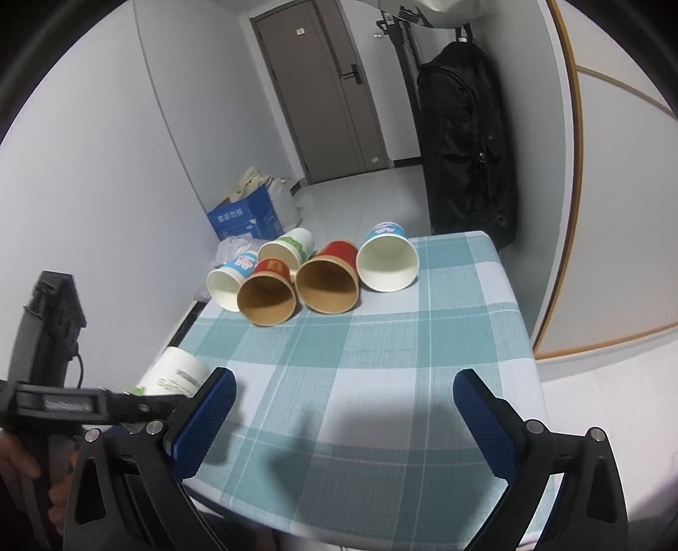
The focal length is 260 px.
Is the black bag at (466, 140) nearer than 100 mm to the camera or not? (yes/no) no
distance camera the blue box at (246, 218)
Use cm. About 125.4 cm from the camera.
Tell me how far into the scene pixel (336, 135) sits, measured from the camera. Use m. The camera is 2.149 m from pixel (336, 135).
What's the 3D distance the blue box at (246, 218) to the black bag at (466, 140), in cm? That's roughly 116.9 cm.
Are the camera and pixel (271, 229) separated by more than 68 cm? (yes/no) yes
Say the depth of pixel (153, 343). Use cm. It's roughly 89.3 cm from the lens.
